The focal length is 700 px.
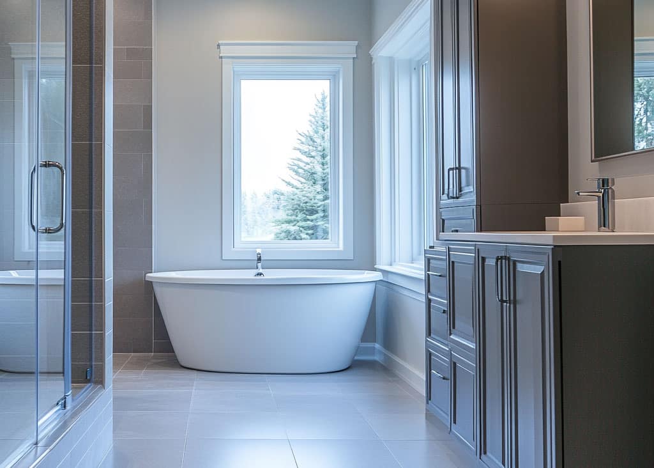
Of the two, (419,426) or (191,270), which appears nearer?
(419,426)

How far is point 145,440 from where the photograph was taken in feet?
10.2

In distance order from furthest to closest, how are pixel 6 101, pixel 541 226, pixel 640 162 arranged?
pixel 541 226 → pixel 640 162 → pixel 6 101

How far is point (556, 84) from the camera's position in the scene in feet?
9.30

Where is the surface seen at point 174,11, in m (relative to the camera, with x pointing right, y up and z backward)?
(-1.16, 1.69, -5.33)

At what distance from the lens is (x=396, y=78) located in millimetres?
5047

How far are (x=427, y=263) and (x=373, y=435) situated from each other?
0.88 metres

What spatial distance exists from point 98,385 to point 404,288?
2177 millimetres

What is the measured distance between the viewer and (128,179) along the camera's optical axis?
17.1ft

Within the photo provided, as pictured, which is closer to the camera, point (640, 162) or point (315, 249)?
point (640, 162)

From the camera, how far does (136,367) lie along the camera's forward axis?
189 inches

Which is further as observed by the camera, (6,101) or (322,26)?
(322,26)

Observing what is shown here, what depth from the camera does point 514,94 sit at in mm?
2854

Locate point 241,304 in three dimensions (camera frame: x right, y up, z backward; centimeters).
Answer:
(-55, -45, -450)

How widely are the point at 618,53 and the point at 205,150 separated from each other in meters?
3.54

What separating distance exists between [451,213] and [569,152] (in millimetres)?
619

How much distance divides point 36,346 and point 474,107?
1869 mm

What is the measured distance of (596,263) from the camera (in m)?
1.85

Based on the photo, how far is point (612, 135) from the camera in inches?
95.6

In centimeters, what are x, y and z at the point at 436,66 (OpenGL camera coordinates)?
(53, 81, -342)

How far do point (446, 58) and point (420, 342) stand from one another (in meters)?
1.73

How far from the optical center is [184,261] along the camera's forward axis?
5.32 metres

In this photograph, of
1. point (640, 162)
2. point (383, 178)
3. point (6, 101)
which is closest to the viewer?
point (6, 101)
